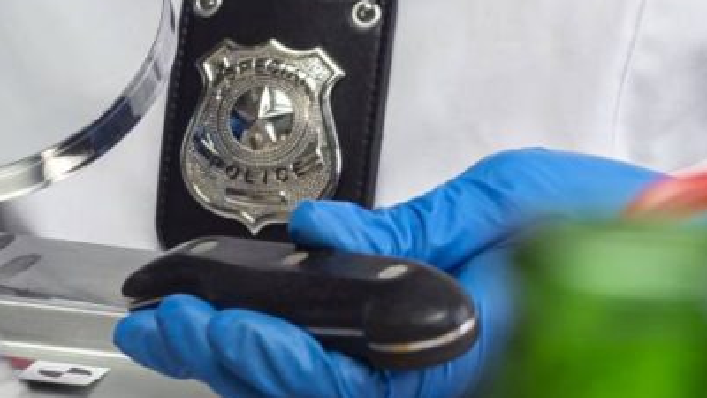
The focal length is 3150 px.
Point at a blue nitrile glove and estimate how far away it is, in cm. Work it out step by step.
Position in the image: (398, 230)
Opposite edges: (175, 377), (649, 170)
Span in pixels = √((649 - 175)² + (377 - 170)²) = 517 px
Physical span ≈ 14.1 cm
Distance = focal length · physical span / span in pixels = 3150 · 14.1 / 517 = 85.9 cm
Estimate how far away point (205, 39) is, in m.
1.102
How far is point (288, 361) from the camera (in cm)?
83.1
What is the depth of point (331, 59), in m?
1.089
